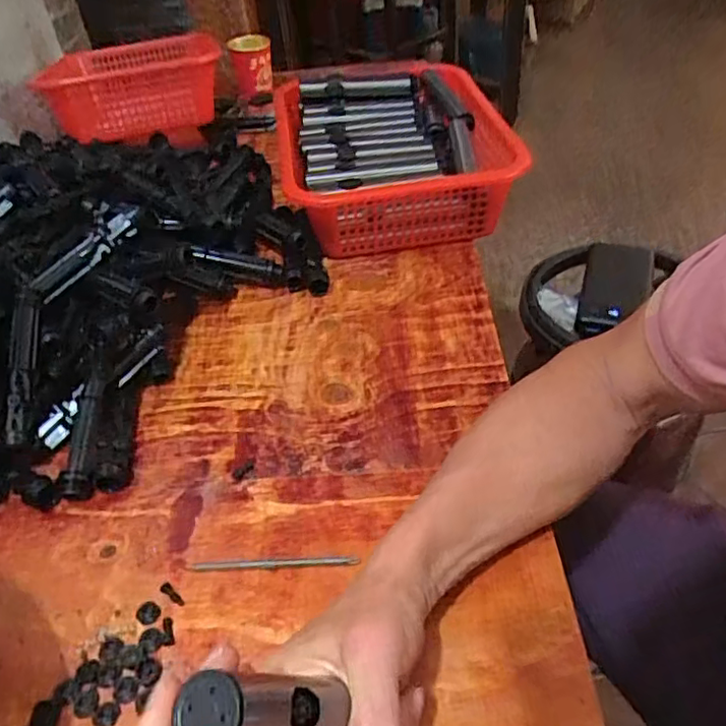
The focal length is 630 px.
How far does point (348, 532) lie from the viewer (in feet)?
1.440

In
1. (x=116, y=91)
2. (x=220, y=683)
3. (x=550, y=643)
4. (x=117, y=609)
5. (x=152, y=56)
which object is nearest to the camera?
(x=220, y=683)

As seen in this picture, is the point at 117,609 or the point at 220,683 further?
the point at 117,609

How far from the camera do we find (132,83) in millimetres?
787

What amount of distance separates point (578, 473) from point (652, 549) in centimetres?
20.7

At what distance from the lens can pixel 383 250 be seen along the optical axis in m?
0.675

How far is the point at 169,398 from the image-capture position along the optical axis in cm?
55.1

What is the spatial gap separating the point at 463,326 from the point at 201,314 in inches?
10.16

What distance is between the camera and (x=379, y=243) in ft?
2.186

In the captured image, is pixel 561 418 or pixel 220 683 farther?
pixel 561 418

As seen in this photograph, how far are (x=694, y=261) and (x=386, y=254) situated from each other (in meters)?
0.355

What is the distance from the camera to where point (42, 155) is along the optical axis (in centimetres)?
72.3

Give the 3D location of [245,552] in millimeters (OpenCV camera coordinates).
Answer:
(-81, 130, 432)

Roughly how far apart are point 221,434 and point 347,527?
0.142 metres

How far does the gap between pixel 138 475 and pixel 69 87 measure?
21.37 inches

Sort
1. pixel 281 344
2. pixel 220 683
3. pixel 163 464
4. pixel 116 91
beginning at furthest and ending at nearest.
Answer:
pixel 116 91, pixel 281 344, pixel 163 464, pixel 220 683

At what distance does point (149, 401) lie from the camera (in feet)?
1.803

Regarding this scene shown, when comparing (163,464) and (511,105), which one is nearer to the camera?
(163,464)

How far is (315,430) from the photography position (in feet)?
1.677

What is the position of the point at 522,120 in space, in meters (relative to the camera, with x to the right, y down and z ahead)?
(0.635, -0.968, 2.512)

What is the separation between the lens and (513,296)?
1.765 metres

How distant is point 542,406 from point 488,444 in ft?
0.168

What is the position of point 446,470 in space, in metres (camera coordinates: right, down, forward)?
(0.053, 0.068, 0.396)
